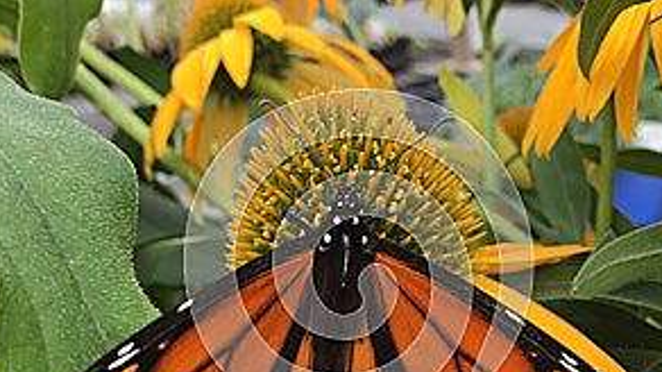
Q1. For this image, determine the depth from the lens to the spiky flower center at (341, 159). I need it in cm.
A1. 27.0 centimetres

